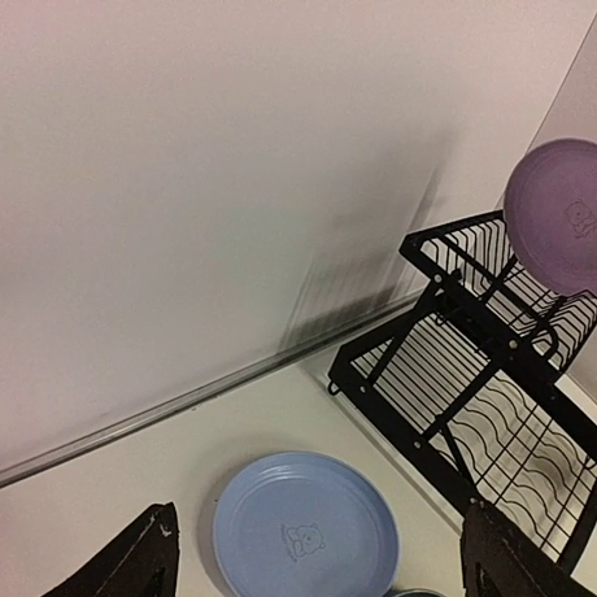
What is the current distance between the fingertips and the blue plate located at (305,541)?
38.4 cm
